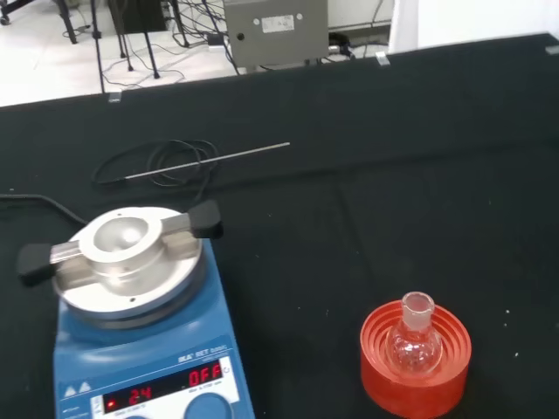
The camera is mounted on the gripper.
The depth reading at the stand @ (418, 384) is 17.3 in.
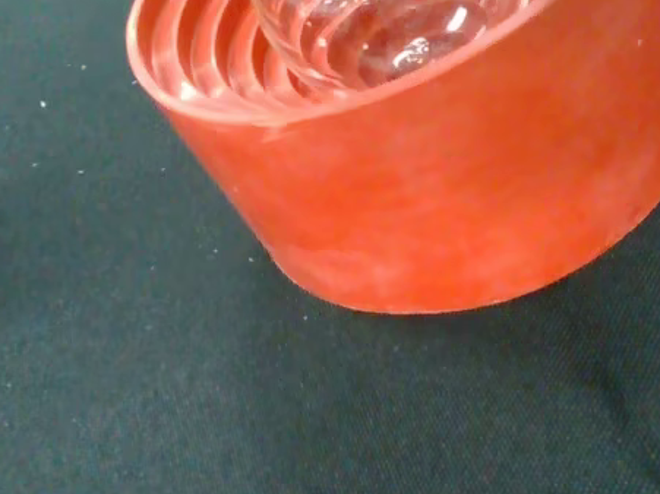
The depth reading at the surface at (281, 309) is 6.9 in.
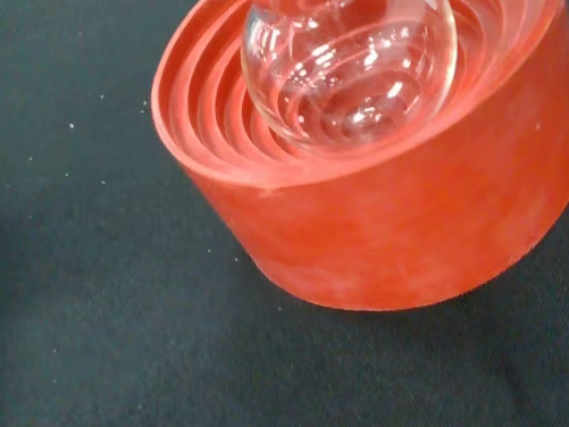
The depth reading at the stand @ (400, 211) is 5.3 in.
